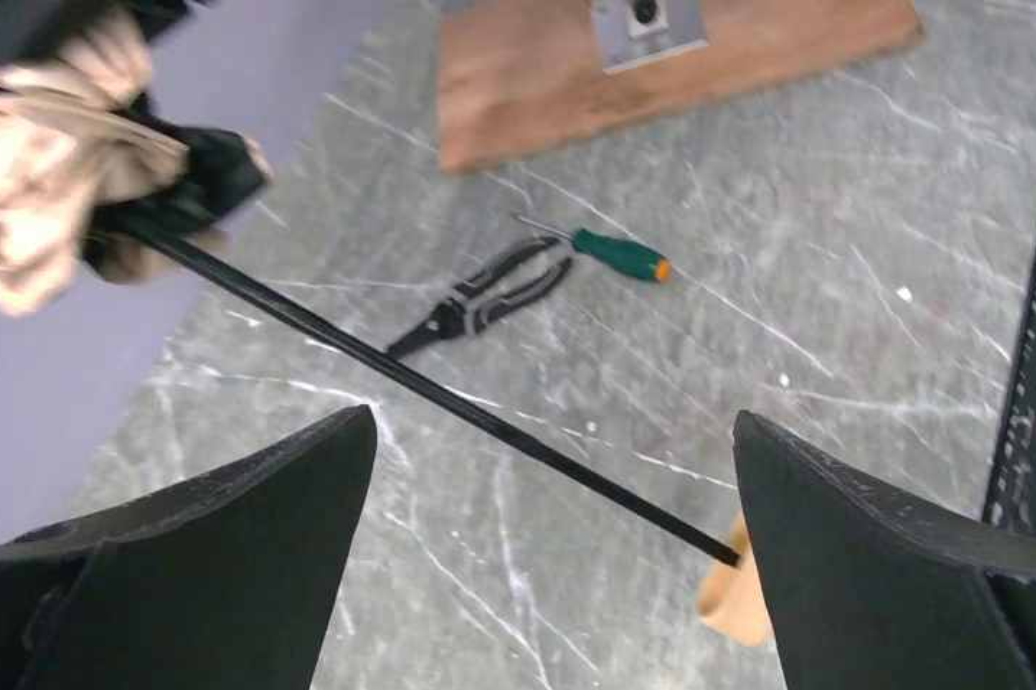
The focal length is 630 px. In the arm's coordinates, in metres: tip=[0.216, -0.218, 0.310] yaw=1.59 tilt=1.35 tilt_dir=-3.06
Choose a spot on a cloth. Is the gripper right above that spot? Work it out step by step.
Cloth: pixel (83, 165)
Spot straight below the gripper: (688, 571)
Gap right in the image: about -0.176 m
Gap up in the image: about 0.105 m
Image right, in the arm's axes = (cos(yaw), sin(yaw)) = (cos(1.59), sin(1.59)) = (-0.019, 1.000)
Image up, in the arm's axes = (-sin(yaw), cos(yaw)) = (-1.000, -0.019)
Move = gap right * image right + gap up * image up = -0.176 * (-0.019, 1.000) + 0.105 * (-1.000, -0.019) = (-0.102, -0.178) m
Target = tip + move = (0.216, -0.218) + (-0.102, -0.178) = (0.114, -0.396) m
Length of the move = sqrt((-0.102)^2 + (-0.178)^2) = 0.205 m
Lined up (within 0.02 m)? 0.205 >= 0.02, so no
